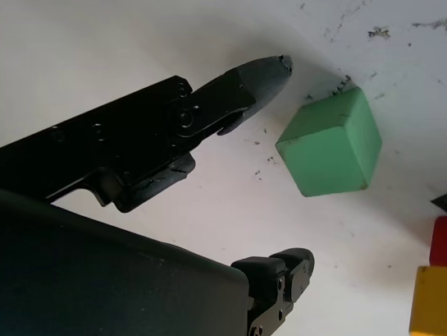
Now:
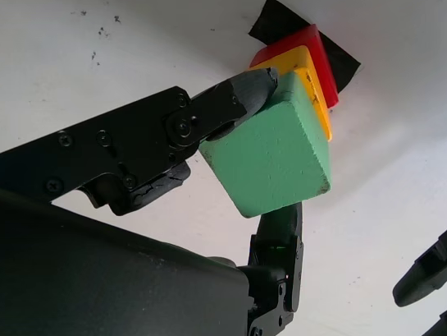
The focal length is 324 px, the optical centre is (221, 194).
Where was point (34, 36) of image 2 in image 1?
[203, 146]
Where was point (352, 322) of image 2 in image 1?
out of view
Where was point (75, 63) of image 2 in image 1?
[236, 173]
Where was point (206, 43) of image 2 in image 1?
[377, 195]
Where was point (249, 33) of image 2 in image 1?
[431, 200]
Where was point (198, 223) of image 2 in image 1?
[323, 308]
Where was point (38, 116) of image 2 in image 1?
[192, 197]
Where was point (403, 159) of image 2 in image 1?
out of view
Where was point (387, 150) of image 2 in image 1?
out of view
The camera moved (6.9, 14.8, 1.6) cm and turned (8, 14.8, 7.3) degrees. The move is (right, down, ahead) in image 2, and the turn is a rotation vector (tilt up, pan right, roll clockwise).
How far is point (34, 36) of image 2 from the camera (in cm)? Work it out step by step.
Same point in image 1: (203, 146)
Lens distortion: small
Without the rotation = (203, 146) rotated by (-8, -14.8, -7.3) degrees = (113, 199)
Parallax in y = 199 - 36 = 163 px
Pixels from centre = 199 - 194 = 5 px
Depth = (focal length * move down - pixels from centre * move ahead) / parallax = (324 * 14.8 - 5 * 1.6) / 163 = (4795.2 - 8) / 163 = 4787.2 / 163 = 29.4 cm
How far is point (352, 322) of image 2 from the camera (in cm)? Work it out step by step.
Same point in image 1: out of view, so can't triangulate
Estimated depth ~ 39.1 cm
